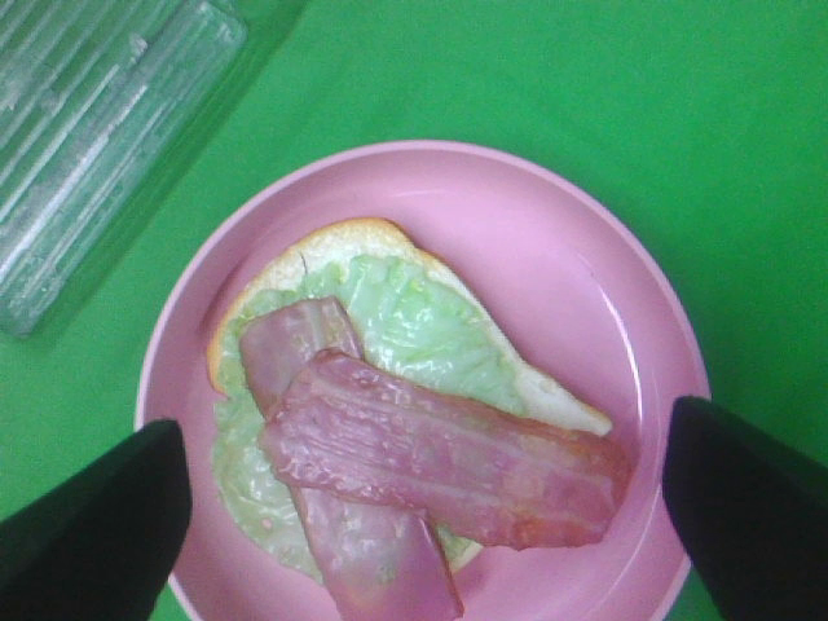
Ignoring left-right and up-down, how far ahead of the fingers along the approach axis is the plate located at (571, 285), in millimeters? Leave out the unit.
136

What left-right shift would put the TCP in line with the plate, in millimeters? Leave out the unit. Positive means left.
-65

Is the arm lined up on the pink-red bacon strip located at (355, 432), give or take 49 millimetres?
No

